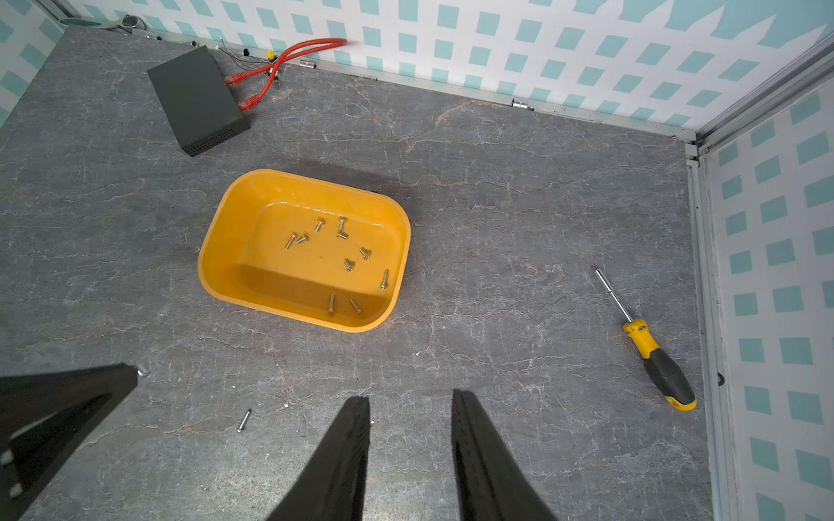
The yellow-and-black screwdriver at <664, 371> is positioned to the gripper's right.
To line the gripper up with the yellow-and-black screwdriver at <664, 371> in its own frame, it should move 12.4in right and 7.8in down.
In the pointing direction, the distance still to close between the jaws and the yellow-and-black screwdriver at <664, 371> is 8.0in.
